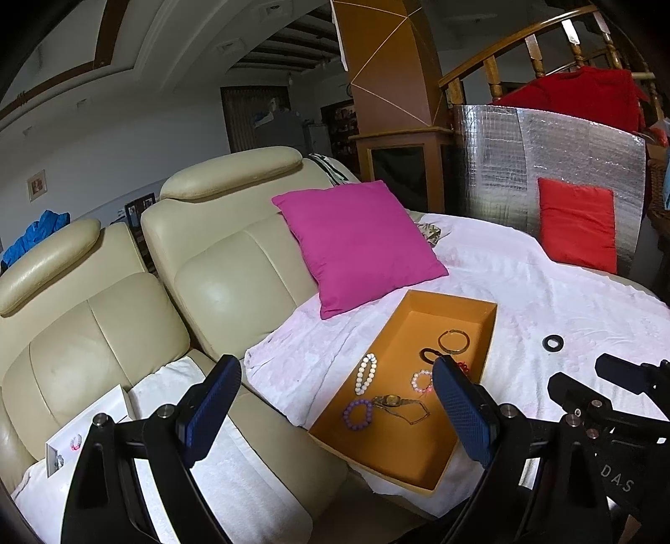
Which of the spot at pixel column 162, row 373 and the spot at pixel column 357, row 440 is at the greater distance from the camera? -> the spot at pixel column 162, row 373
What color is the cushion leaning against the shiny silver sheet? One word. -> Red
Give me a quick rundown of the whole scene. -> A living room with a cream leather sofa partly covered by pale cloths, with a pink cushion and a red one on it. An open orange-brown box holds bracelets and other small loop-shaped items, and a smaller white box sits on the left seat. Black gripper jaws reach in from the bottom, and a wooden stair railing is visible at the back.
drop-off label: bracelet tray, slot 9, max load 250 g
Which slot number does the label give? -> The label gives slot 9.
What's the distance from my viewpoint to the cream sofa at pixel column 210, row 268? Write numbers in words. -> fifty-nine centimetres
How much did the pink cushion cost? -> Can't tell from a photo.
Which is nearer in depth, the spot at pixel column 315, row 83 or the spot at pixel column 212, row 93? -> the spot at pixel column 212, row 93
